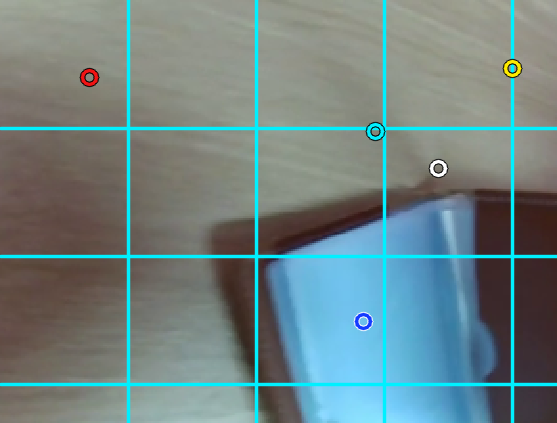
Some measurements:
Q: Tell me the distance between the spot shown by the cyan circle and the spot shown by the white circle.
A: 3.1 cm
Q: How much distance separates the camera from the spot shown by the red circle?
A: 12.6 cm
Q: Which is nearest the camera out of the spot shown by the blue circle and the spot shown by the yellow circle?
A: The spot shown by the blue circle
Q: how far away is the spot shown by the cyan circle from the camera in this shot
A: 16.9 cm
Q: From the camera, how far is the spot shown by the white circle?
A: 18.3 cm
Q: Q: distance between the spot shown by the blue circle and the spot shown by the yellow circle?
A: 12.9 cm
